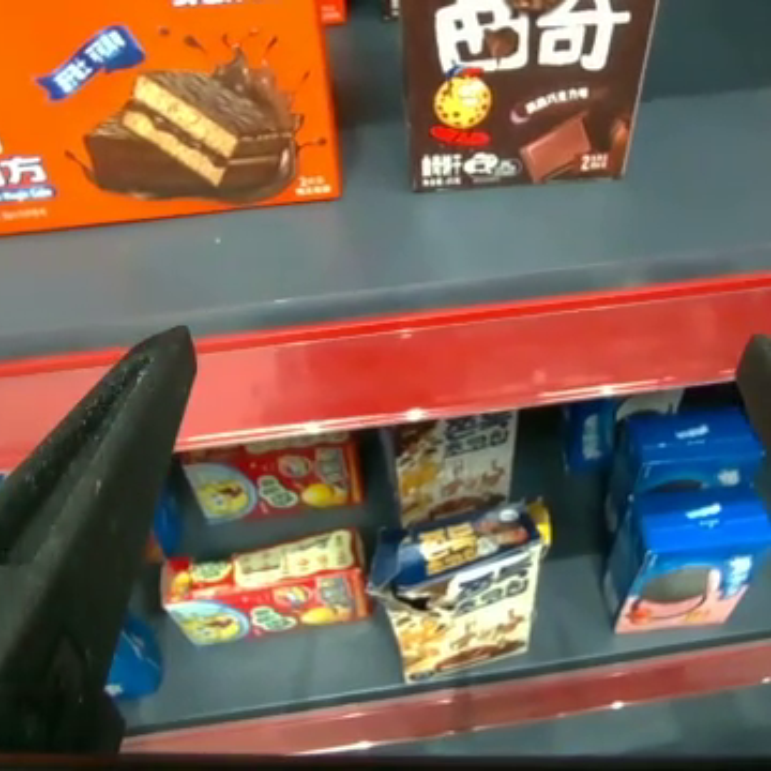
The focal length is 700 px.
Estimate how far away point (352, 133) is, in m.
0.32
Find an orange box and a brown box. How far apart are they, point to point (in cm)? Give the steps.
Orange box: pixel (112, 108), depth ≈ 24.5 cm
Brown box: pixel (530, 86), depth ≈ 25.7 cm
Difference in the image plane ≈ 15.0 cm
Depth difference = 25.7 − 24.5 = 1.2 cm
Straight-line distance = √(difference in the image plane² + depth difference²) = √(15.0² + 1.2²) = 15.0 cm
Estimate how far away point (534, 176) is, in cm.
28.5
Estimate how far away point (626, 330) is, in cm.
25.1
